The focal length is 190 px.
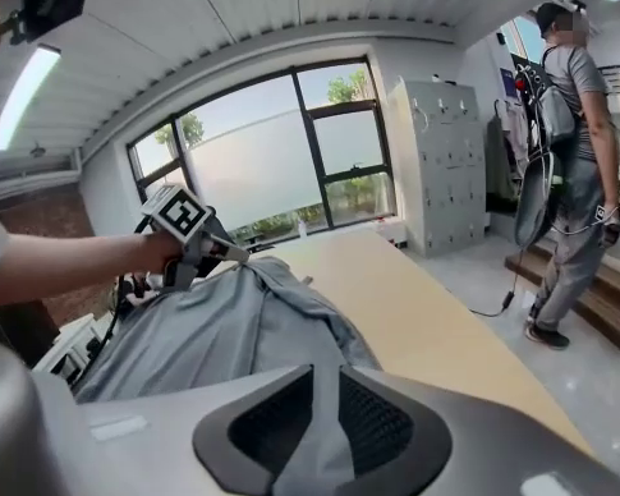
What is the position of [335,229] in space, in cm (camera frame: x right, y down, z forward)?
(32.9, -24.4, 249.0)

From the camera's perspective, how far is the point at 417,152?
5.114 ft

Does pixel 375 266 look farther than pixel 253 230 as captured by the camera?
No

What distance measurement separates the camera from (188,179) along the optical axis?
234.6 cm

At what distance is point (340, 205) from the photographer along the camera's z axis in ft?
8.172

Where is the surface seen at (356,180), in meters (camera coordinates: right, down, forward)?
(0.574, -0.868, 2.389)

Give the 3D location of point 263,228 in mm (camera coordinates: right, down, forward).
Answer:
(-626, -274, 2624)

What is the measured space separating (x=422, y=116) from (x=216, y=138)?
2323 mm

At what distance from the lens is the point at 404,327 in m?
0.282

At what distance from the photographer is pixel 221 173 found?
93.78 inches

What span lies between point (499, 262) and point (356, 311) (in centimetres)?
202.0

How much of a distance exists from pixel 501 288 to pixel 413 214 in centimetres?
114.9

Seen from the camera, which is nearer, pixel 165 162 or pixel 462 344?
pixel 462 344

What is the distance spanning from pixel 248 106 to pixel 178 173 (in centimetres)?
124.8

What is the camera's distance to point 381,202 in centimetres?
248.8

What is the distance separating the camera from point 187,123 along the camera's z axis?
215.8cm

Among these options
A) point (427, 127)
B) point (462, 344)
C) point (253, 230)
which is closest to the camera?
point (462, 344)

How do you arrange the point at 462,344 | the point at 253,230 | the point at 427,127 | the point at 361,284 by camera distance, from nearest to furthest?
1. the point at 462,344
2. the point at 361,284
3. the point at 427,127
4. the point at 253,230

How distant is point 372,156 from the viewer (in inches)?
89.05

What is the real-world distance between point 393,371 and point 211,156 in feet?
9.380

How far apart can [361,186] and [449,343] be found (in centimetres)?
242.8

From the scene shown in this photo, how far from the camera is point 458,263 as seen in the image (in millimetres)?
1609

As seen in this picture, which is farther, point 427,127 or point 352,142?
point 352,142
